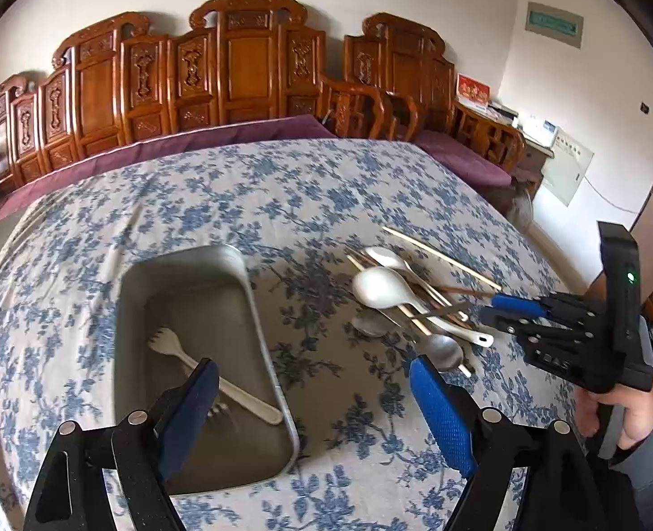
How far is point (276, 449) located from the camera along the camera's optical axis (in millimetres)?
178

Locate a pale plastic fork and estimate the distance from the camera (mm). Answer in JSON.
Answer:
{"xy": [237, 394], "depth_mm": 197}

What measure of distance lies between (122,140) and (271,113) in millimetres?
699

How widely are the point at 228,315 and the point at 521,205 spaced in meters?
1.858

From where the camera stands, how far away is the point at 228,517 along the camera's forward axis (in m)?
0.129

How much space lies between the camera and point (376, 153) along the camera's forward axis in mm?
623

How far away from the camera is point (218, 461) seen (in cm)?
16.2

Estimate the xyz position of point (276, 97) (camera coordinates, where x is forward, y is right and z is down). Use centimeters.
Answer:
(106.9, -21.4, -76.1)

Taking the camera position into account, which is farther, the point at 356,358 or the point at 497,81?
the point at 497,81

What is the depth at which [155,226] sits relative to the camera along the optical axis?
13.59 inches

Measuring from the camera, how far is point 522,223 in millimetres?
1498

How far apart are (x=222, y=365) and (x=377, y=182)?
422 mm

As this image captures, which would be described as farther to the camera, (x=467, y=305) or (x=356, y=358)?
(x=467, y=305)

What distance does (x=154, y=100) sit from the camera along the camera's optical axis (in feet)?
2.832

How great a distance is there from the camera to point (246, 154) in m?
0.539

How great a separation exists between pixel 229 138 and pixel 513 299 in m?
1.000

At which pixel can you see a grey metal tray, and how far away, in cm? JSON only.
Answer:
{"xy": [218, 325], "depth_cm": 25.1}

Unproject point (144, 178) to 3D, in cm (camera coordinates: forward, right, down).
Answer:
(44.8, -36.0, -18.3)

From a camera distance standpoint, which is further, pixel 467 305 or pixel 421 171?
pixel 421 171
